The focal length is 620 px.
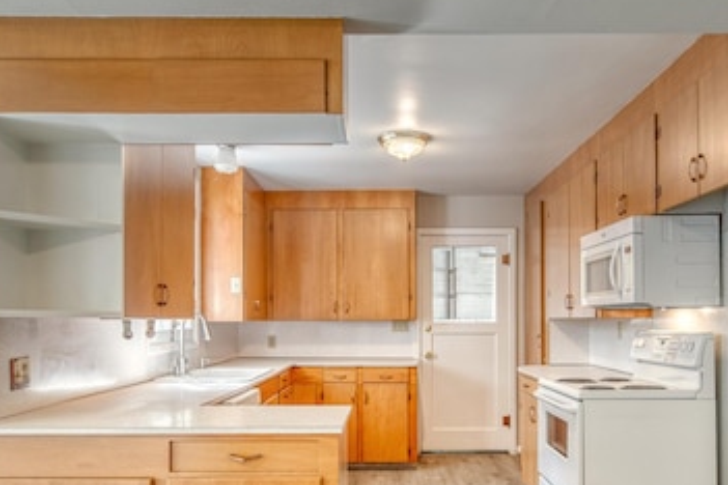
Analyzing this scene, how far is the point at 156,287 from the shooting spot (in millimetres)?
2728

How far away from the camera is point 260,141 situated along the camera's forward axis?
237 cm

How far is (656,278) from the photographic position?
113 inches

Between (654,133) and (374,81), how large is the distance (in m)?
1.33

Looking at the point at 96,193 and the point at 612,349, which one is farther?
the point at 612,349

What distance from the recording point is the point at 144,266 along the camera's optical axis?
2.66 meters

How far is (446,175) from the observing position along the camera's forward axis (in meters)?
4.91

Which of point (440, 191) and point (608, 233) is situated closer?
point (608, 233)

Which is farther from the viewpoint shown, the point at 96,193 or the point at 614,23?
the point at 96,193

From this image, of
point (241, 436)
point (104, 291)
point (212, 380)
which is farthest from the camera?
point (212, 380)

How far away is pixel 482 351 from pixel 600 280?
2287 millimetres

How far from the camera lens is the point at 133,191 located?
256 cm

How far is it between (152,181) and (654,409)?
248 cm

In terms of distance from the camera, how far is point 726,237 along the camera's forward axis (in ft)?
9.46

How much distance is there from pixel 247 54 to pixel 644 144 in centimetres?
201

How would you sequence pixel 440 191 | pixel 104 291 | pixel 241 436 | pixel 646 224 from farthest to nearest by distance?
pixel 440 191, pixel 646 224, pixel 104 291, pixel 241 436

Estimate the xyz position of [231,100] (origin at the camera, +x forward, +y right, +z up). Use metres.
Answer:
(2.04, -0.42, 0.44)

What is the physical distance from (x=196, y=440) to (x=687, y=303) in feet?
7.62

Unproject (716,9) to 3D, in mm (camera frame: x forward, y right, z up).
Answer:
(1940, 1066, 695)

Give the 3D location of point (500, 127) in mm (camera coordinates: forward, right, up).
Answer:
(3661, 793, 648)

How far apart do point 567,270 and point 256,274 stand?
239cm

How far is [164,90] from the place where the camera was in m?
2.06

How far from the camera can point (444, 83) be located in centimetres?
303
